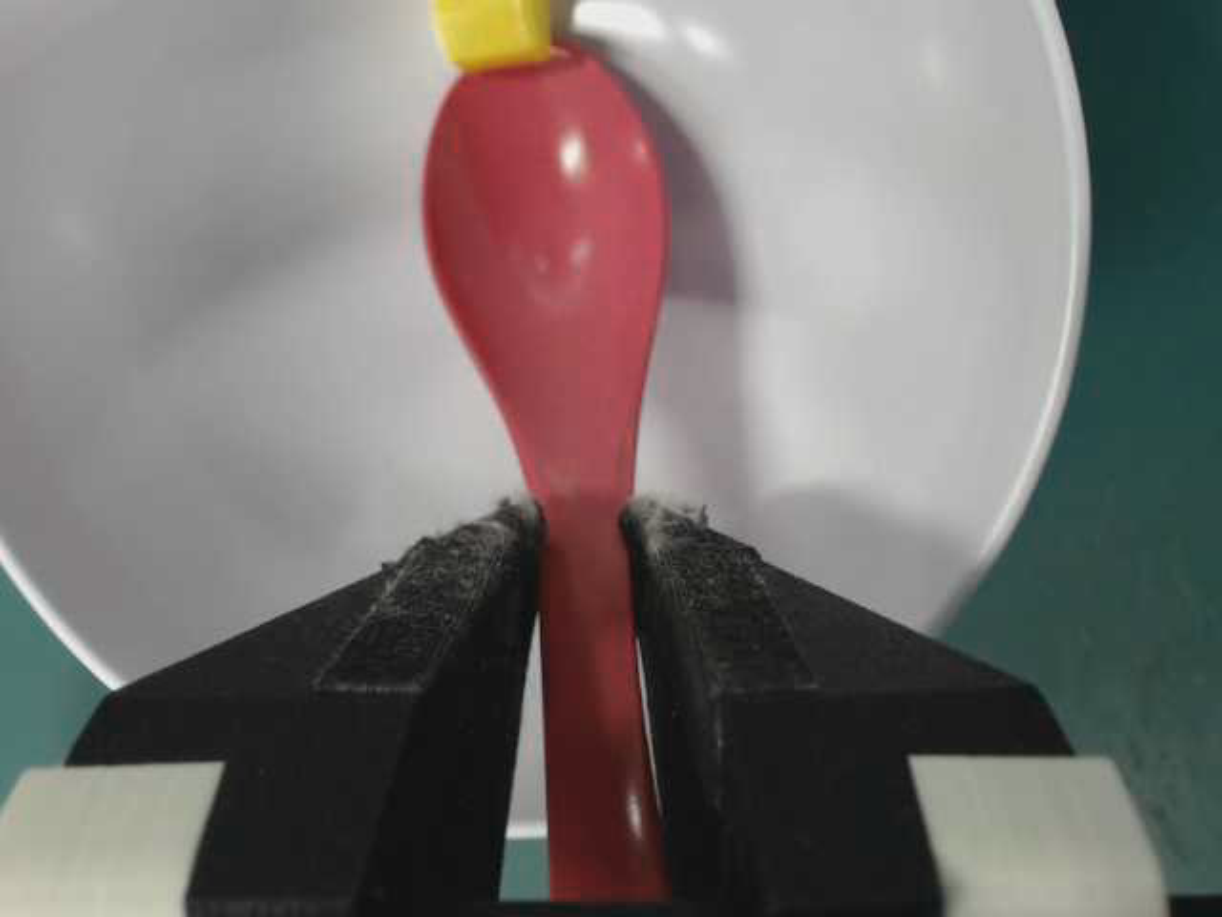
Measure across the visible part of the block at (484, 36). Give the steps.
Real size ≈ 1.7 cm
Opposite edges: (438, 36), (552, 36)
Apparent size = 552 - 438 = 114 px
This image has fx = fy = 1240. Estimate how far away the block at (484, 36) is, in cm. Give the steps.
Depth = focal length × real size / apparent size = 1240 × 1.7 / 114 = 18.5 cm
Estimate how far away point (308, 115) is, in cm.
20.0
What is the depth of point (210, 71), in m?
0.188
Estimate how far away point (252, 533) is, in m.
0.202
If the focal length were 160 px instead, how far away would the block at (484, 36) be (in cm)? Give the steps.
Depth = focal length × real size / apparent size = 160 × 1.7 / 114 = 2.4 cm
